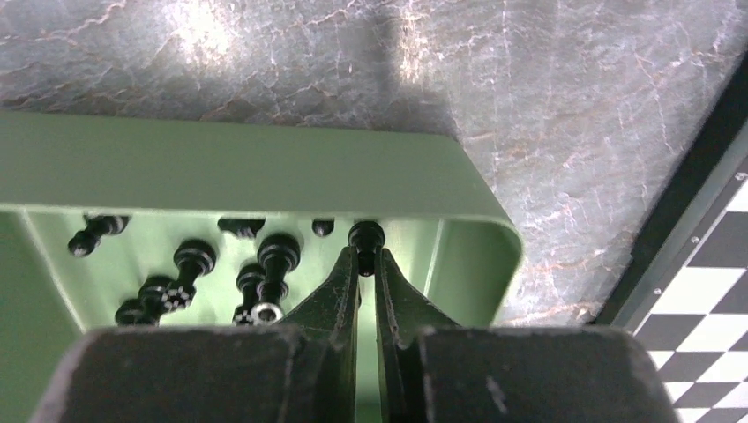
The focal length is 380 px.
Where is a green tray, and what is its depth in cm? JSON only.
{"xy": [177, 174], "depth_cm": 10.0}
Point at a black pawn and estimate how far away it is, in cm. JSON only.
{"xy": [196, 253], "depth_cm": 16.2}
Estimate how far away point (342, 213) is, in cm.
9.1
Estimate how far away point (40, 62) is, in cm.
12.3
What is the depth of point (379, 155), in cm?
11.9
